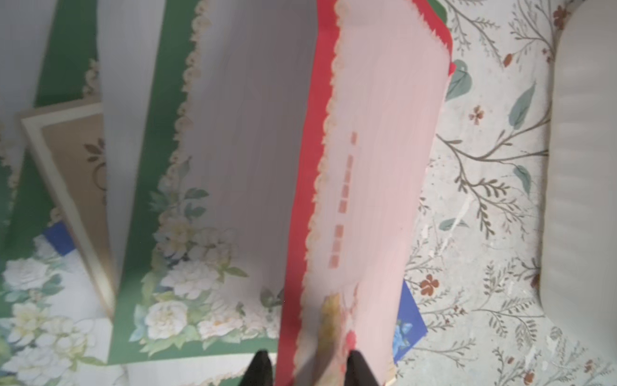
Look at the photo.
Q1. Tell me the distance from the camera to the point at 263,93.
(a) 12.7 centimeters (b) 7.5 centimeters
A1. a

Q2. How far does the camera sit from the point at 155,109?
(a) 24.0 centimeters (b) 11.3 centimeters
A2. b

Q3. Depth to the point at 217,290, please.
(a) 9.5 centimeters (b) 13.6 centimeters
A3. b

